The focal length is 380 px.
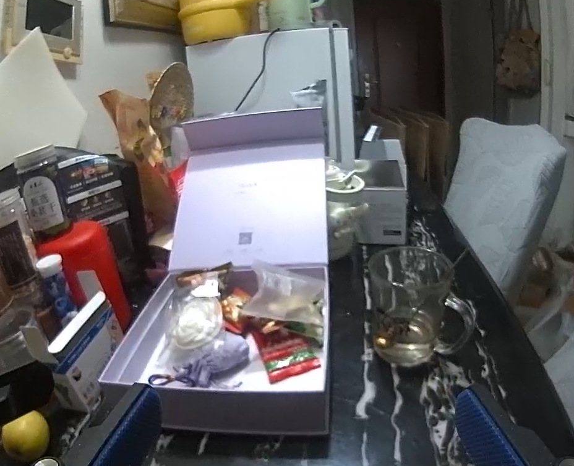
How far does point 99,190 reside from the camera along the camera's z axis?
1.701ft

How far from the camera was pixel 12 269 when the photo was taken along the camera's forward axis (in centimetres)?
35.3

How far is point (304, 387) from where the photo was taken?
0.367 metres

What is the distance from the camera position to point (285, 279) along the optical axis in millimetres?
420

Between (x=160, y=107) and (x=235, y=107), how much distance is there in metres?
0.408

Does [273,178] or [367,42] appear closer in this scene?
[273,178]

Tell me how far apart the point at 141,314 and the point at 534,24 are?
7.807ft

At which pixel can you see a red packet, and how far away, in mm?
(289, 359), 396 mm

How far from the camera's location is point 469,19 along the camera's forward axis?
283.6cm

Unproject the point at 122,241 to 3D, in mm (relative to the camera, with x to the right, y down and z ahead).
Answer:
(-251, 8, 545)

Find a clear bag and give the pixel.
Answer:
(286,291)

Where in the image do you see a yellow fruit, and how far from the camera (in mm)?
[25,434], 268 mm

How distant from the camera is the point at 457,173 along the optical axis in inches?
37.57

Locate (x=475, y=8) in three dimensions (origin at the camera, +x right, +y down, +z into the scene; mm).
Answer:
(1615, -2064, 2677)

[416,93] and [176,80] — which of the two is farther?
[416,93]

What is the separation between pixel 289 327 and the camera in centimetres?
43.0

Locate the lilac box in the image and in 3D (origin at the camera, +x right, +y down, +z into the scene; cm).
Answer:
(218, 411), at (-6.3, 15.8, 31.1)

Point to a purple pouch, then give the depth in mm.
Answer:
(218, 359), 384 mm

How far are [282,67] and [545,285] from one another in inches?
58.94

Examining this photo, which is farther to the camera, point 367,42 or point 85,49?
point 367,42

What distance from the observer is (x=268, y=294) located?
0.409m

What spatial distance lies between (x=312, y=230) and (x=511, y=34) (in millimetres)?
2216

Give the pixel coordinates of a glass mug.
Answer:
(410, 309)
